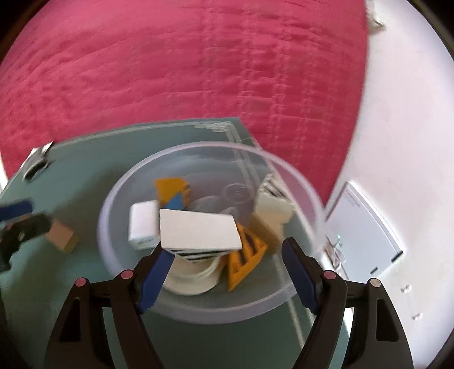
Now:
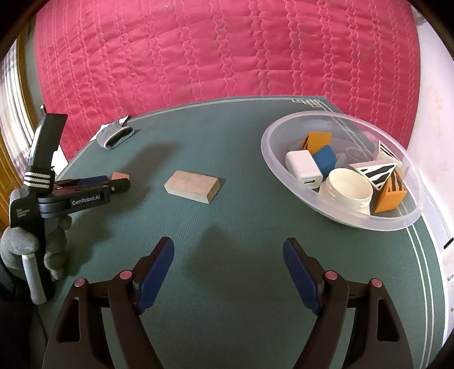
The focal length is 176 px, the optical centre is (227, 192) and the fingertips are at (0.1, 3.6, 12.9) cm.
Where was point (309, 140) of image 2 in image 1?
[158, 188]
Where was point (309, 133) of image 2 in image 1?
[157, 181]
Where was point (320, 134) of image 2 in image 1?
[170, 180]
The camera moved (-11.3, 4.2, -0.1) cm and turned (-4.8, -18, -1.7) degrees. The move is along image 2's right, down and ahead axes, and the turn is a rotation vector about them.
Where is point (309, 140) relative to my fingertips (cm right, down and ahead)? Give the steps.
Same point in image 1: (158, 188)
Lens distortion: too large to triangulate
Estimated depth: about 18.6 cm
Right of the camera: about 9.7 cm
Down from the camera: about -6.2 cm
Offset = (right, down, depth) - fingertips = (9.7, -6.2, 18.6) - (0.1, 3.6, 12.9) = (9.6, -9.8, 5.7) cm
Between the fingers? no
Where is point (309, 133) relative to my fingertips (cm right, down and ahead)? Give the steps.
Same point in image 1: (157, 181)
Lens distortion: too large to triangulate
Estimated depth: about 18.0 cm
Right of the camera: about 9.5 cm
Down from the camera: about -6.8 cm
Offset = (right, down, depth) - fingertips = (9.5, -6.8, 18.0) - (0.1, 3.6, 12.9) = (9.4, -10.4, 5.1) cm
Between the fingers? no
